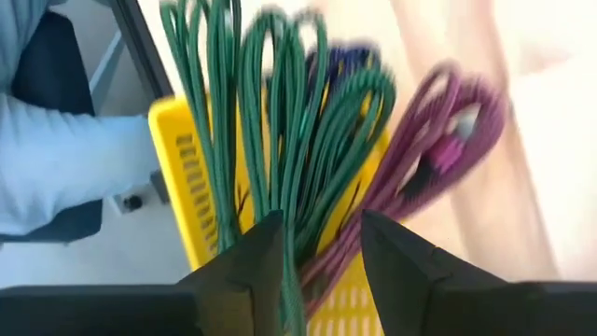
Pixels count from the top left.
> Fingertips: closer than 20 centimetres to the yellow basket located at 345,316?
1. No 2. Yes
2
